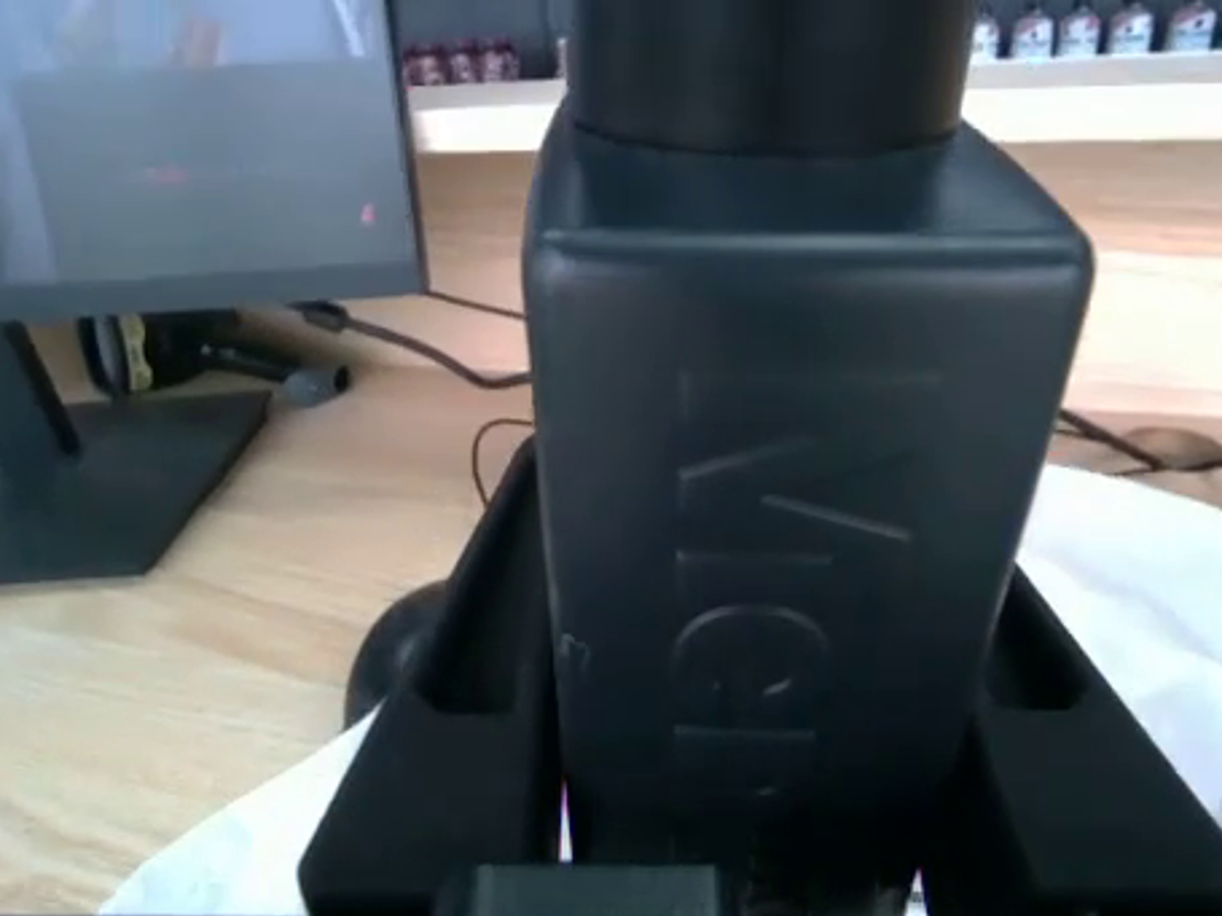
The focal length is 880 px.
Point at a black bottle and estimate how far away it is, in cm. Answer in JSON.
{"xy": [807, 267], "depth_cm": 5.3}
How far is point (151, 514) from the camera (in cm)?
43.2
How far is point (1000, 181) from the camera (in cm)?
6.1
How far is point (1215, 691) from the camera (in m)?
0.216
